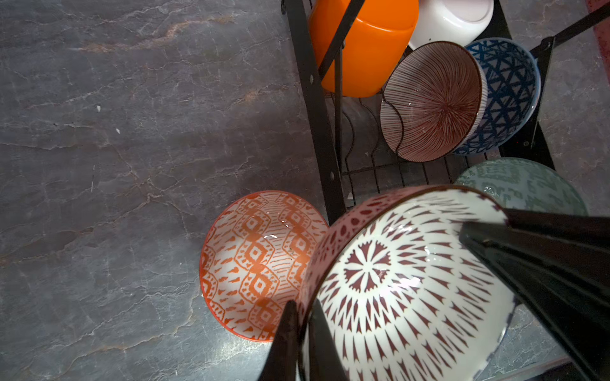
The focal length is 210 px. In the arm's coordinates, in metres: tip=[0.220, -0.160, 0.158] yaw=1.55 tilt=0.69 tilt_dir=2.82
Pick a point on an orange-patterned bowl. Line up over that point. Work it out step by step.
Orange-patterned bowl: at (257, 264)
Going straight down, the gripper lands at: (302, 310)
Offset right in the picture ≈ -0.015 m
Offset up in the picture ≈ 0.002 m
Picture right, in the arm's axes = (cos(yaw), sin(yaw)) = (cos(1.55), sin(1.55)) = (0.021, 1.000)
Picture up, in the arm's axes = (-sin(yaw), cos(yaw)) = (-1.000, 0.021)
Move = offset right × picture right + offset up × picture up = -0.015 × (0.021, 1.000) + 0.002 × (-1.000, 0.021) = (-0.002, -0.015) m
Target = tip + move = (0.220, -0.160) + (-0.002, -0.015) = (0.218, -0.175) m
Length of the move = √((-0.002)² + (-0.015)²) = 0.015 m
Lined up to begin with (within 0.02 m)? 0.015 < 0.02, so yes
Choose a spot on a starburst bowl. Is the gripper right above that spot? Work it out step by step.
Starburst bowl: at (403, 290)
Going straight down, the gripper lands at: (302, 310)
Offset right in the picture ≈ 0.075 m
Offset up in the picture ≈ -0.003 m
Picture right, in the arm's axes = (cos(yaw), sin(yaw)) = (cos(1.55), sin(1.55)) = (0.021, 1.000)
Picture up, in the arm's axes = (-sin(yaw), cos(yaw)) = (-1.000, 0.021)
Move = offset right × picture right + offset up × picture up = 0.075 × (0.021, 1.000) + (-0.003) × (-1.000, 0.021) = (0.005, 0.075) m
Target = tip + move = (0.220, -0.160) + (0.005, 0.075) = (0.225, -0.085) m
Length of the move = √(0.005² + 0.075²) = 0.075 m
Lined up (within 0.02 m)? 0.075 ≥ 0.02, so no
